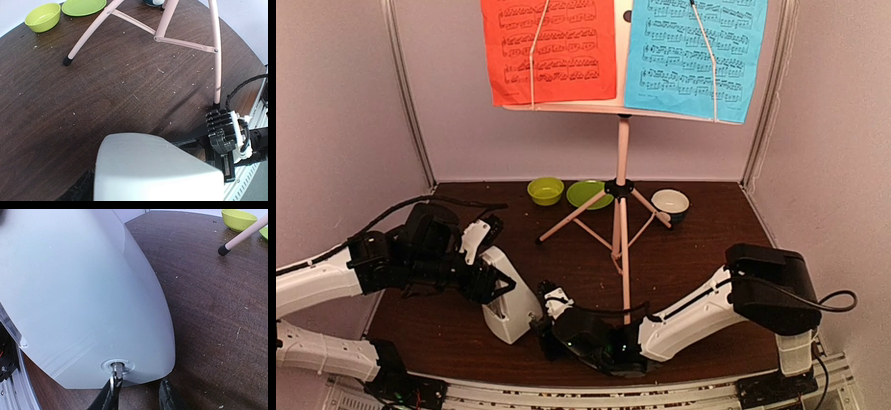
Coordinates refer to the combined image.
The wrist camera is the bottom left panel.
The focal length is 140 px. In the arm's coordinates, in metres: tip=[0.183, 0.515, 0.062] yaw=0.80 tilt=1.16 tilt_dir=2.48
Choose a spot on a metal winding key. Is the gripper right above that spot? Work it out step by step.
Metal winding key: pixel (116, 368)
Where the gripper would land: (138, 384)
Error right in the image ≈ -0.006 m
Error up in the image ≈ 0.004 m
Image right, in the arm's axes = (cos(yaw), sin(yaw)) = (cos(0.80), sin(0.80)) = (0.697, 0.717)
Image up, in the arm's axes = (-sin(yaw), cos(yaw)) = (-0.717, 0.697)
Move = error right × image right + error up × image up = -0.006 × (0.697, 0.717) + 0.004 × (-0.717, 0.697) = (-0.007, -0.002) m
Goal = tip + move = (0.183, 0.515) + (-0.007, -0.002) = (0.176, 0.513) m
Distance to move = √((-0.007)² + (-0.002)²) = 0.007 m
Lined up (within 0.02 m)? 0.007 < 0.02, so yes
